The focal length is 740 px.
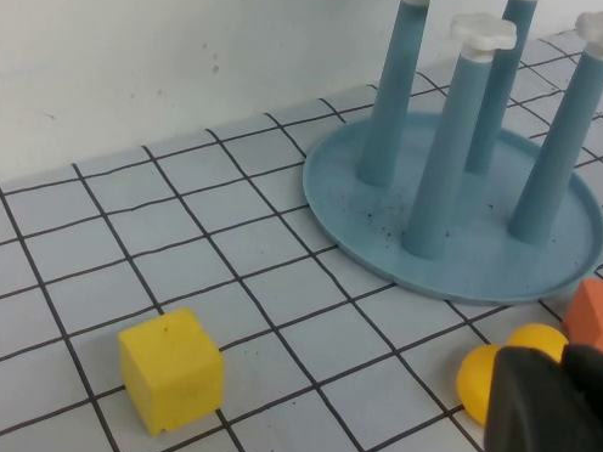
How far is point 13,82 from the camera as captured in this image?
0.441m

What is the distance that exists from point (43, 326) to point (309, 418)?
0.493ft

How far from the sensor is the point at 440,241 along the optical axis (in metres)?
0.443

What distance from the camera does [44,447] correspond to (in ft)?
1.101

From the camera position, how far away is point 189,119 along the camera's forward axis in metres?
0.533

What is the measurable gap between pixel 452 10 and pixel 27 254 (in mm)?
395

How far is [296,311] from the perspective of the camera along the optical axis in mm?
414

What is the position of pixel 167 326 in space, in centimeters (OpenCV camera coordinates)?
(-6.4, 4.8, 35.0)

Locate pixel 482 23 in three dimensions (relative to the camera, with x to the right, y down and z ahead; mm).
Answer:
(89, -100, 368)

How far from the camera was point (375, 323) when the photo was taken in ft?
1.344

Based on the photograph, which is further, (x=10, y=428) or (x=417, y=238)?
(x=417, y=238)

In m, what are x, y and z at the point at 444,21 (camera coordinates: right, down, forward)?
(0.119, -0.172, 0.624)

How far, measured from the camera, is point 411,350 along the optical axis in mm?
396

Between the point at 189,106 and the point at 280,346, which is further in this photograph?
the point at 189,106

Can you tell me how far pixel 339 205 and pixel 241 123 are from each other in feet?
0.405

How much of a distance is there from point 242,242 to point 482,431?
17.9cm

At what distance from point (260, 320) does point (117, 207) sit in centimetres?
13.5

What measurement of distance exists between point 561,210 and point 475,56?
174 mm

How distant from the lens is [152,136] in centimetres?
52.5

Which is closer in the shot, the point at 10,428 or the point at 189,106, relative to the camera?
the point at 10,428

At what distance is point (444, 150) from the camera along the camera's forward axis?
402 mm
